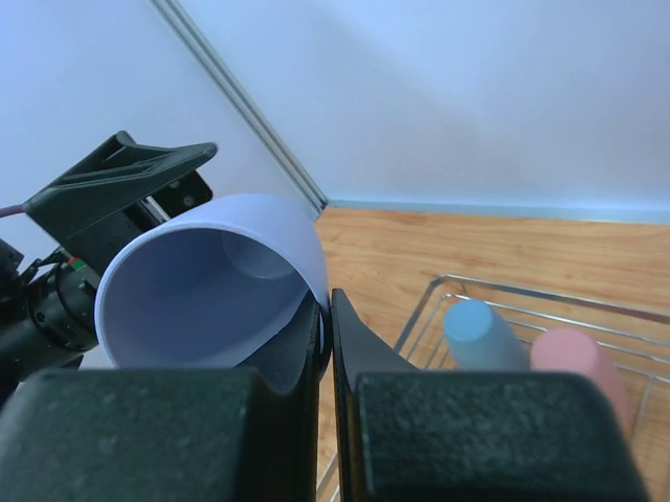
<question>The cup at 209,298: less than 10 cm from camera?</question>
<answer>No</answer>
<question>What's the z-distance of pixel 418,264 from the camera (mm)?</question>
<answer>About 689 mm</answer>
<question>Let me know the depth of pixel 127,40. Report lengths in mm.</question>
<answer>About 697 mm</answer>
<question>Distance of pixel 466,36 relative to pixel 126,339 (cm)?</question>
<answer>About 51.0 cm</answer>
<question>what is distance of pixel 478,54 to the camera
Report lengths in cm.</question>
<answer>About 49.6 cm</answer>
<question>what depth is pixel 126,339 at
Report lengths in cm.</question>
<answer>About 13.9 cm</answer>
